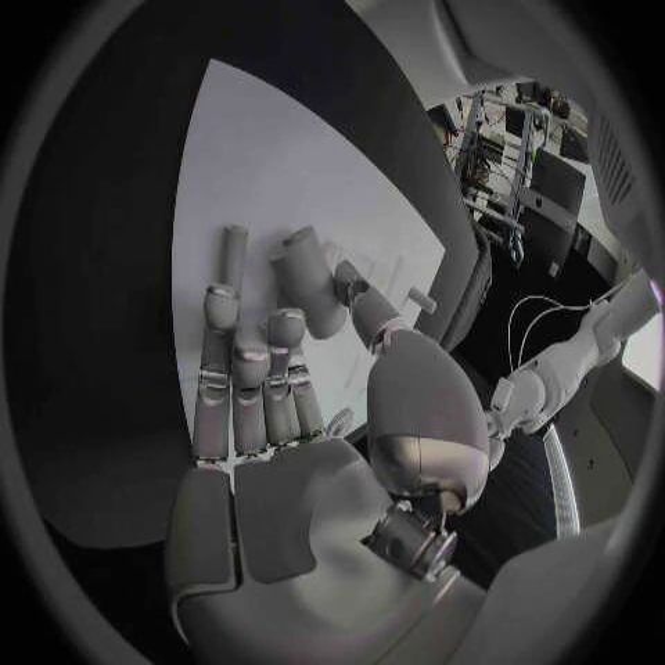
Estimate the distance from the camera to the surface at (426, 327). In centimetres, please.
43.1 centimeters.
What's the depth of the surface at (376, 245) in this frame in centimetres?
18.1 centimeters or so.
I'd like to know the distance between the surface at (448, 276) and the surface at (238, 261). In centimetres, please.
Around 45.7 centimeters, point to point.
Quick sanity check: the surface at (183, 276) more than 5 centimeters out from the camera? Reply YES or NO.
YES
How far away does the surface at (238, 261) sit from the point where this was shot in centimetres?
9.4 centimeters from the camera.
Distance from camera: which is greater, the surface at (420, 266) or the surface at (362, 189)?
the surface at (420, 266)
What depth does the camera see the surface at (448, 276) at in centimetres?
Close to 38.9 centimeters.
